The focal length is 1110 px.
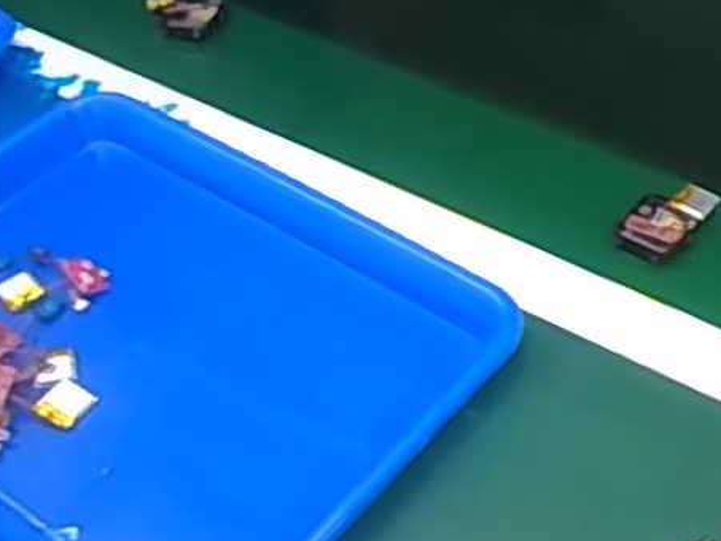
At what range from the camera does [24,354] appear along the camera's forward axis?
584 mm

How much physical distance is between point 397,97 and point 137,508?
0.330m

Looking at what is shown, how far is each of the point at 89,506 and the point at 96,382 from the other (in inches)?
2.77

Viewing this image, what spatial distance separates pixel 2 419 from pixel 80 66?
283 mm

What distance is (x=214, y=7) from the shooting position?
2.576ft

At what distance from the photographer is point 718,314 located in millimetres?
556

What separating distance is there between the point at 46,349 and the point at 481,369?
0.715ft

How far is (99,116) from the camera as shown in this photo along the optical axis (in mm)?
685

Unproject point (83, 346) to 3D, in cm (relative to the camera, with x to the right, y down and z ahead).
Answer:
(-13.4, 3.9, 58.8)

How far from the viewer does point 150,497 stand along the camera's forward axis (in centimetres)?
53.5

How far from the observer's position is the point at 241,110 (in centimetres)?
74.4

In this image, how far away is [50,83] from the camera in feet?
2.458

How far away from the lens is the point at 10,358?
58.3 cm

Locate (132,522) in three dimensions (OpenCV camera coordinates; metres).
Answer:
(-0.100, 0.115, 0.525)

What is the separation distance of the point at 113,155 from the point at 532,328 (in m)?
0.296

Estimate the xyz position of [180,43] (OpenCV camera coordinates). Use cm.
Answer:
(-11.4, -14.9, 78.5)

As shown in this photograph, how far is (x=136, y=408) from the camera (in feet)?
1.857

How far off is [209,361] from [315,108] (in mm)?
220
